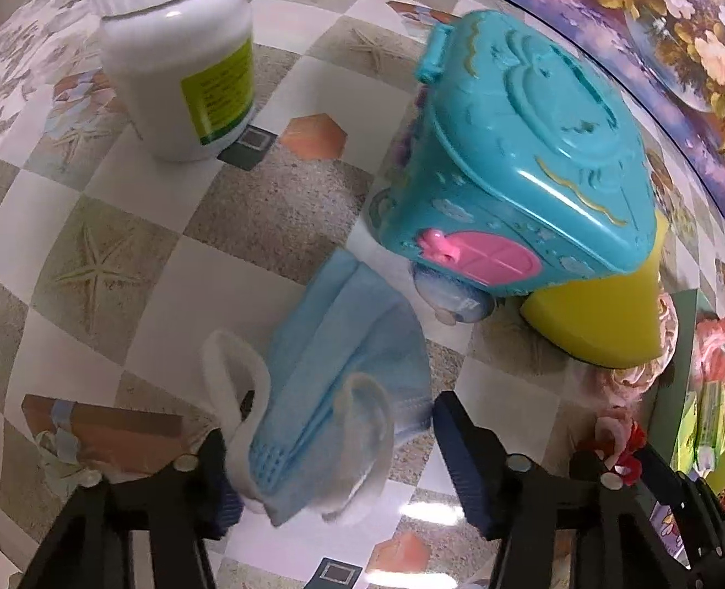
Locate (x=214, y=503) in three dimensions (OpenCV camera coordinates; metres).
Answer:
(-0.036, 0.051, 0.066)

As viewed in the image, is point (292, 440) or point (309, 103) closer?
point (292, 440)

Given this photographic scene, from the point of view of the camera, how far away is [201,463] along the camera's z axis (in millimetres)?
75

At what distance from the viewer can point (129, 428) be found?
0.350ft

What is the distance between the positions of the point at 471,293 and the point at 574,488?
9.9 cm

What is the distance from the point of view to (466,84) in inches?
2.52

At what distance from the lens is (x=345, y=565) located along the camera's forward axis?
4.48 inches

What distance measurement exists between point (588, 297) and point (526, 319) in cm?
3.3

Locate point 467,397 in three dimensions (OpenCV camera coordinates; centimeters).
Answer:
(4.7, 4.5, 14.0)

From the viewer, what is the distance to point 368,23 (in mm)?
175

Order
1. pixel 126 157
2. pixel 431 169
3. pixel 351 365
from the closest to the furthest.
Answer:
1. pixel 431 169
2. pixel 351 365
3. pixel 126 157

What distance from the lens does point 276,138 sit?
0.145 metres

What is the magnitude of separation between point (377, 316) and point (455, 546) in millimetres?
121

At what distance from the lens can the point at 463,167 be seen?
68 millimetres

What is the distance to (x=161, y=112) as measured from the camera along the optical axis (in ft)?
0.309

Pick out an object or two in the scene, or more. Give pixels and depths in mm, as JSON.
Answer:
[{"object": "teal toy box", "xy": [521, 153], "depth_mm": 63}, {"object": "folded blue face mask", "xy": [345, 351], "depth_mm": 108}, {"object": "white jar", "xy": [179, 53], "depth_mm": 74}, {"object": "yellow sponge", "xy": [602, 313], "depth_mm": 122}, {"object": "patterned tabletop", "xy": [140, 285], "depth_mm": 119}]

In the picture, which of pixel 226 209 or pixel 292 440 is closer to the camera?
pixel 292 440

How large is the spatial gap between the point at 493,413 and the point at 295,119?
16.9 centimetres
